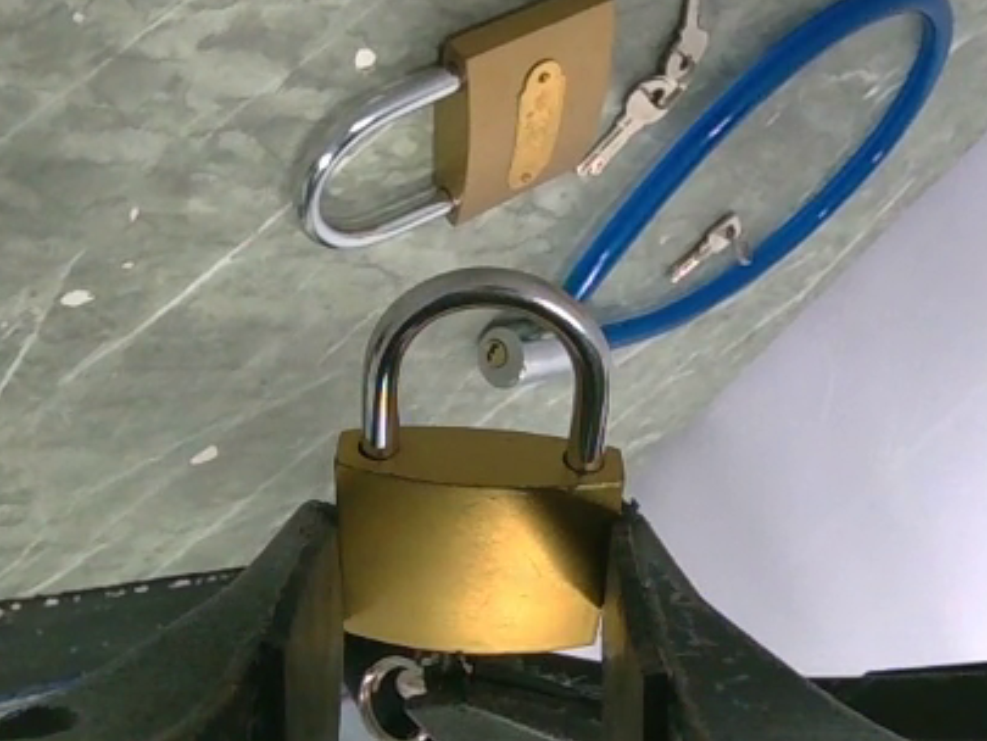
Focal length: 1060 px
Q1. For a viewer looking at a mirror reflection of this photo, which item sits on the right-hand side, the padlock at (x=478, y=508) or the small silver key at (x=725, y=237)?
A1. The padlock

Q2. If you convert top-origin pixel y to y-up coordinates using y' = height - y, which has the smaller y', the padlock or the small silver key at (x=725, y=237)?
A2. The padlock

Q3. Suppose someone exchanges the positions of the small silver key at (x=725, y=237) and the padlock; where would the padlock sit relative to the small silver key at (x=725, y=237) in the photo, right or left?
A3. Right

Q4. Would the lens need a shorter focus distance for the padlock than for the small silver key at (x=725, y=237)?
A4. Yes

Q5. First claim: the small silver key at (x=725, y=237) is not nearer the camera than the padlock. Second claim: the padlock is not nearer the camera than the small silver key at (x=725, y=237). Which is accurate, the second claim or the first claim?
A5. The first claim

